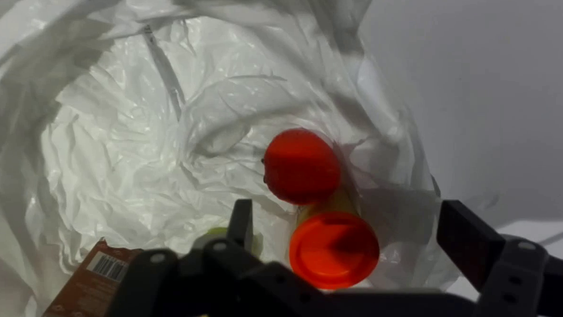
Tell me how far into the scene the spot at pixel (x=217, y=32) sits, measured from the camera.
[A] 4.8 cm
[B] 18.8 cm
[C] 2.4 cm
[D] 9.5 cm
[B] 18.8 cm

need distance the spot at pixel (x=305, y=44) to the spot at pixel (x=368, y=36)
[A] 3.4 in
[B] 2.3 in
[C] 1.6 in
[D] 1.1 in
[C] 1.6 in

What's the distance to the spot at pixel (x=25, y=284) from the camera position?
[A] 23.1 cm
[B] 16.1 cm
[A] 23.1 cm

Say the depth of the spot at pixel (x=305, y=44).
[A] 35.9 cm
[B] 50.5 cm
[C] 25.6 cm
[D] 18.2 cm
[D] 18.2 cm

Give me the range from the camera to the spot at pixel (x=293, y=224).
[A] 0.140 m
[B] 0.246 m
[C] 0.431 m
[B] 0.246 m

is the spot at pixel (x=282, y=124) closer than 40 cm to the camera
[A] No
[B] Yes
[B] Yes

